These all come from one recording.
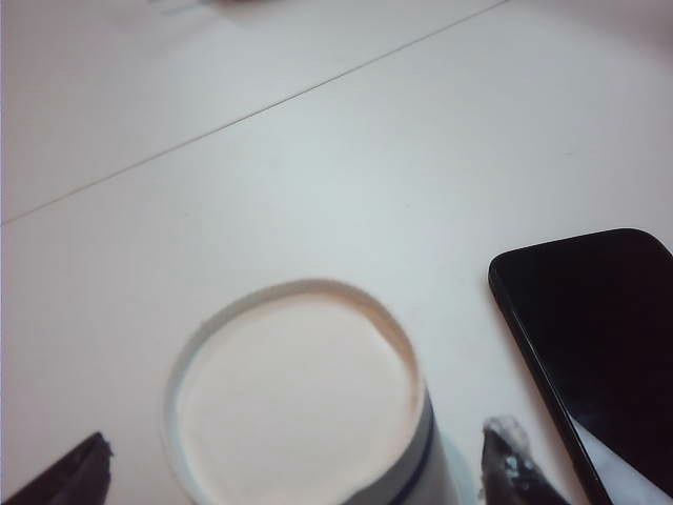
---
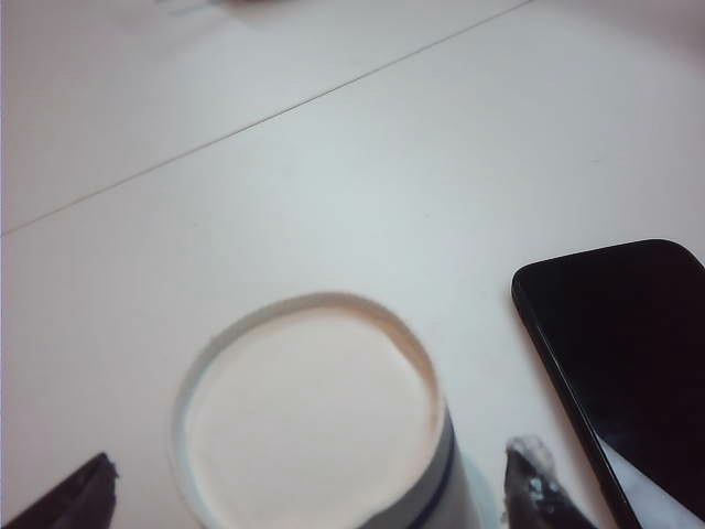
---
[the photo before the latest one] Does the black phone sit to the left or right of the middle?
Right.
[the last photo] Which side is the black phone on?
Right.
